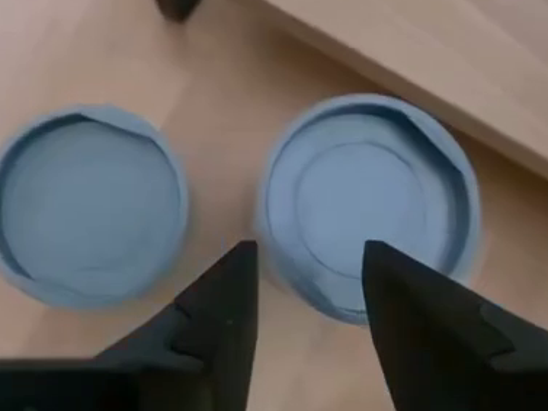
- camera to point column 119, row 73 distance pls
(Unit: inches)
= 7.2
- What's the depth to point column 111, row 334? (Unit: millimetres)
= 173
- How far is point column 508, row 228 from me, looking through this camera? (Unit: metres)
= 0.197
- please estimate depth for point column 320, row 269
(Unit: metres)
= 0.131
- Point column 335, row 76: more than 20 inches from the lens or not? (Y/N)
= N
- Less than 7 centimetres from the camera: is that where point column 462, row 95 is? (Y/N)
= N
